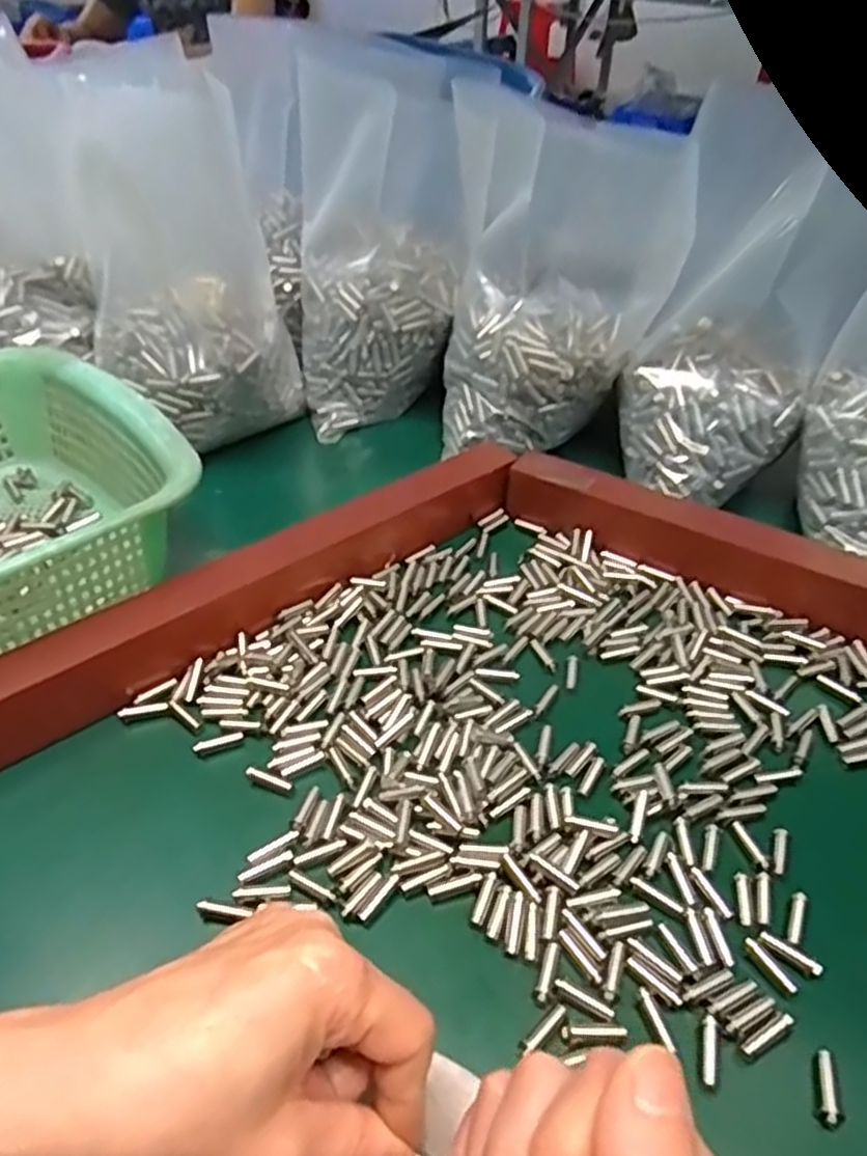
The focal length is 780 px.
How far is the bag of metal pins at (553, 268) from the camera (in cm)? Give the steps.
Endpoints: (546, 103), (534, 451)
Physical size: about 21.9 cm
Size in pixels = sqrt((546 - 534)^2 + (451 - 103)^2) = 348 px
Depth = focal length * physical size / size in pixels = 780 * 21.9 / 348 = 49.1 cm
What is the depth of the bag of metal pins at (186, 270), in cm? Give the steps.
Endpoints: (123, 45), (227, 444)
Physical size: about 26.2 cm
Size in pixels = sqrt((227 - 123)^2 + (444 - 45)^2) = 412 px
Depth = focal length * physical size / size in pixels = 780 * 26.2 / 412 = 49.6 cm
